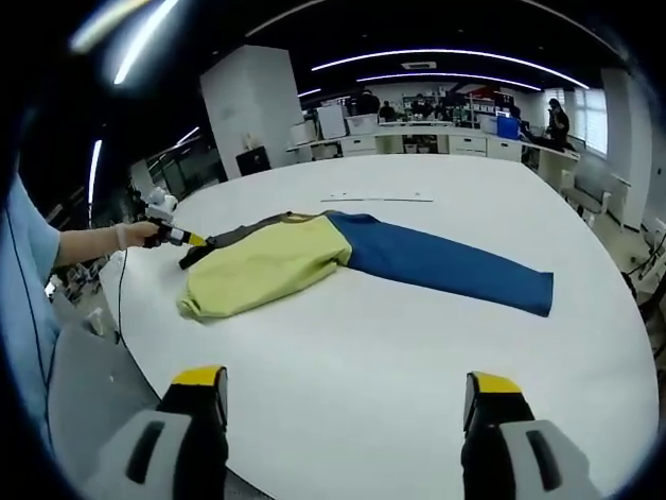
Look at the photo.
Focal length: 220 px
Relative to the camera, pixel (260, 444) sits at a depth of 146 mm.
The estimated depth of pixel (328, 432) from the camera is 150 mm.
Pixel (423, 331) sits 211 mm from the camera.
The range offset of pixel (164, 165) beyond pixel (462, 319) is 3911 mm.
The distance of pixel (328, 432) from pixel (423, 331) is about 140 mm.
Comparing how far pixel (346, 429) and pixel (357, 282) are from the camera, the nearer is pixel (346, 429).
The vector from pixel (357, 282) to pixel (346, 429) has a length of 186 mm.
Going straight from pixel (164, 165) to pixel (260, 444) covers 6169 mm.
